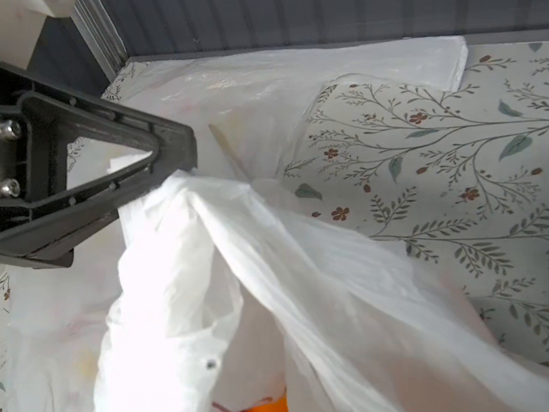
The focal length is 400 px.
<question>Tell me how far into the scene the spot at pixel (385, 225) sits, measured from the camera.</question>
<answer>The distance from the camera to the spot at pixel (385, 225) is 40.8 cm.</answer>
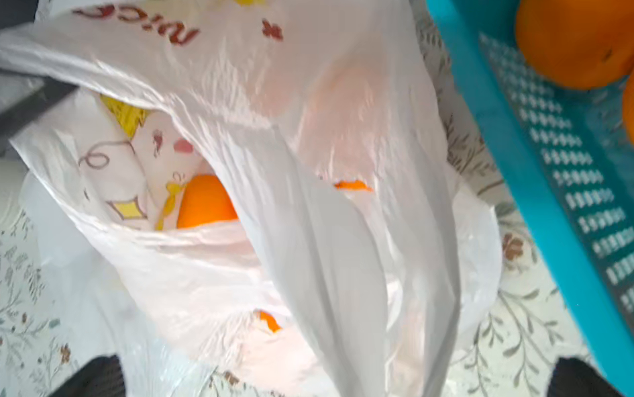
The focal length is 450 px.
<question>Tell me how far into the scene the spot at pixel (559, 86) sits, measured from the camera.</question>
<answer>The distance from the camera to the spot at pixel (559, 86) is 26.0 cm.</answer>
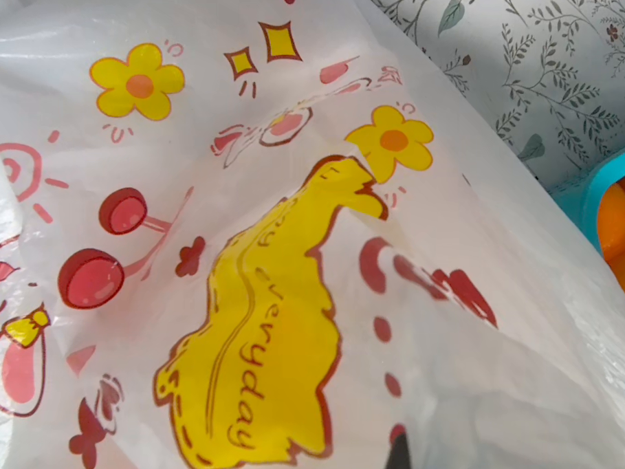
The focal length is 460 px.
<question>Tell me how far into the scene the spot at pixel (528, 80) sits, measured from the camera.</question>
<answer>The distance from the camera to the spot at pixel (528, 80) is 33.4 cm.</answer>
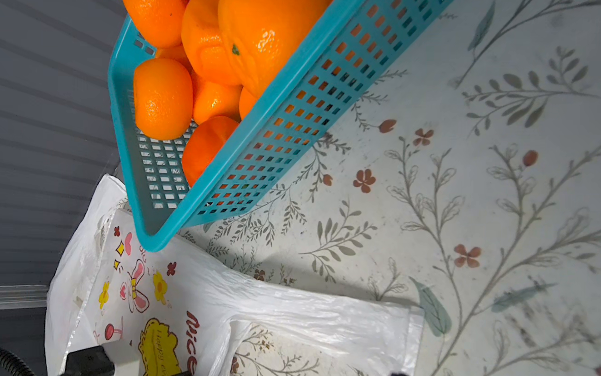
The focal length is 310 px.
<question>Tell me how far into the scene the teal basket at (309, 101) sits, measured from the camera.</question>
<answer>The distance from the camera to the teal basket at (309, 101) is 21.7 cm.</answer>
